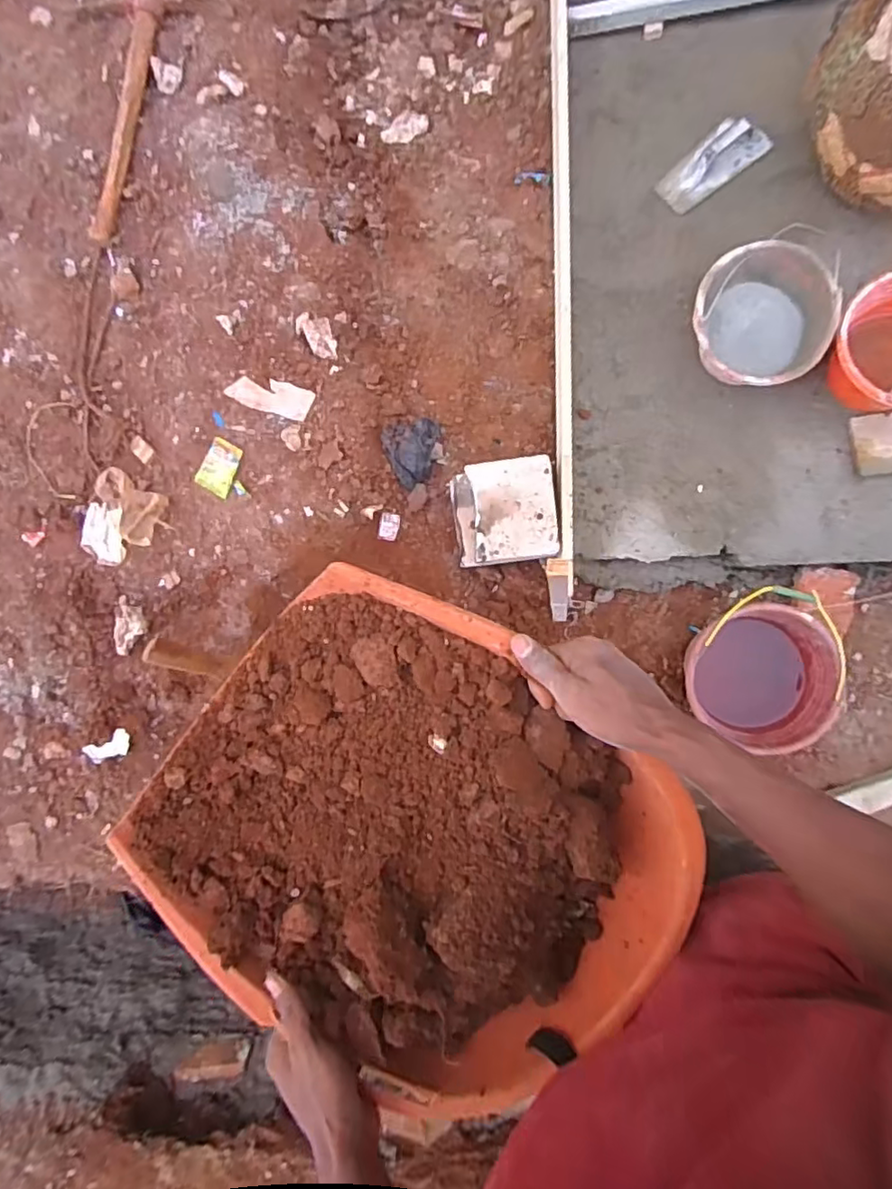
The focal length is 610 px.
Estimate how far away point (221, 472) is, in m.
1.375
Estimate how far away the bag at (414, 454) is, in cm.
135.7
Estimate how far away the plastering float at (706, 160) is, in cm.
124.2
